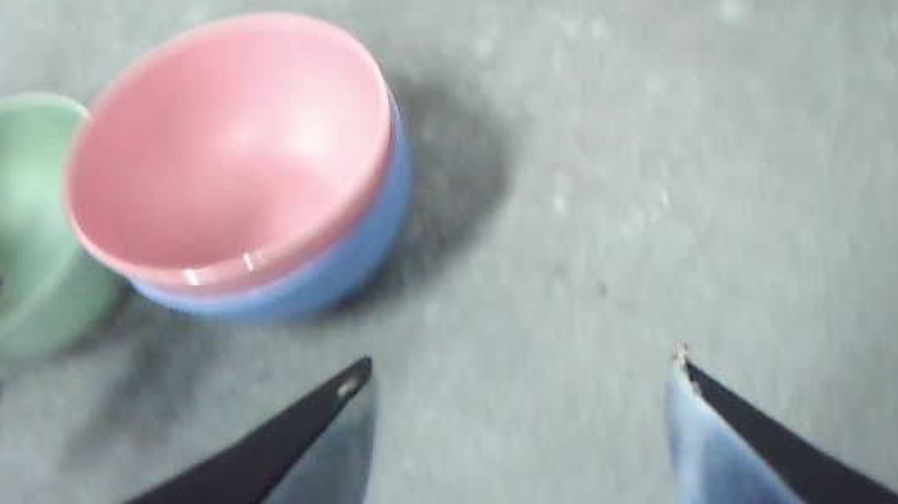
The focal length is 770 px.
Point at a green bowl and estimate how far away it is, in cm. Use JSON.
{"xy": [55, 291], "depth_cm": 36.6}
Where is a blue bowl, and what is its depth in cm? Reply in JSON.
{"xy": [325, 281], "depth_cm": 32.3}
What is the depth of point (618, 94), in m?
0.426
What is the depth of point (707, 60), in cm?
42.3
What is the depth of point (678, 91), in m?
0.417
